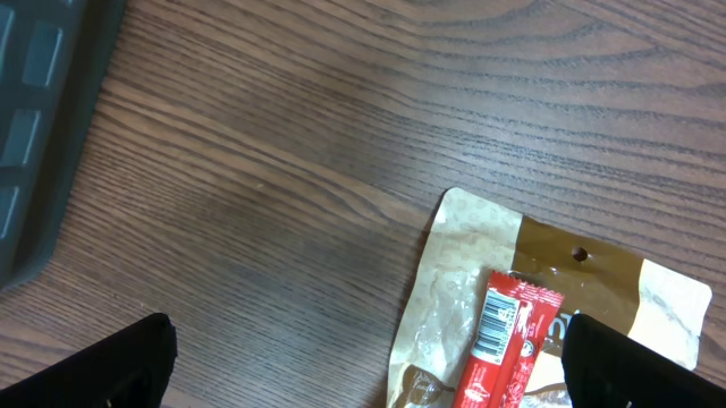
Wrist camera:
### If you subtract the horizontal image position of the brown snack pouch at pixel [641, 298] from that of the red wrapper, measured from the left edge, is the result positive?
No

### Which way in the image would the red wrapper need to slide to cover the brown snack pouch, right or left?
Right

